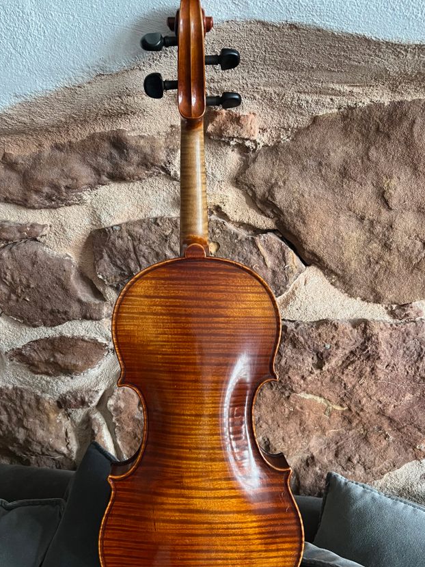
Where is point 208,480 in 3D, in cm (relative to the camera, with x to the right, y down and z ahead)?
(-1, 27, 70)

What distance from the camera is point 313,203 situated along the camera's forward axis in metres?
0.91

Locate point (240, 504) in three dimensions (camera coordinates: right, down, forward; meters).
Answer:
(0.04, 0.31, 0.70)

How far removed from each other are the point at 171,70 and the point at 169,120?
10cm

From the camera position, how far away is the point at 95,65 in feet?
2.81

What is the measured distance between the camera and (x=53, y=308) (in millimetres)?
1040

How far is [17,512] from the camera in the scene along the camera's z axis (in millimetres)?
878

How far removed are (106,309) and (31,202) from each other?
255mm

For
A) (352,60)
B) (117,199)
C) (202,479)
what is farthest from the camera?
(117,199)

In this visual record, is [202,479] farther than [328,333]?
No

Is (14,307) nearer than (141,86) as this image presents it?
No

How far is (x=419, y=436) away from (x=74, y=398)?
70 centimetres

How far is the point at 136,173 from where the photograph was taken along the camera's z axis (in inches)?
38.2

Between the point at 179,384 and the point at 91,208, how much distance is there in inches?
17.8

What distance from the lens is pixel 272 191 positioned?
0.93 meters

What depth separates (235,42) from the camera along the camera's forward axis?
0.84 metres

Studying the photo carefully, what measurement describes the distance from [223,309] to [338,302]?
13.1 inches

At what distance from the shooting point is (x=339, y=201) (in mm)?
909

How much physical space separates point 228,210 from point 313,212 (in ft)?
0.52

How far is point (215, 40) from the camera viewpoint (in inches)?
33.1

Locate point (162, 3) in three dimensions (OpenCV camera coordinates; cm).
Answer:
(-8, -43, 78)

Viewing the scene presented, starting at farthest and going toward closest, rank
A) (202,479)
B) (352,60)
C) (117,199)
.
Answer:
(117,199)
(352,60)
(202,479)

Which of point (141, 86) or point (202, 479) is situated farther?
point (141, 86)
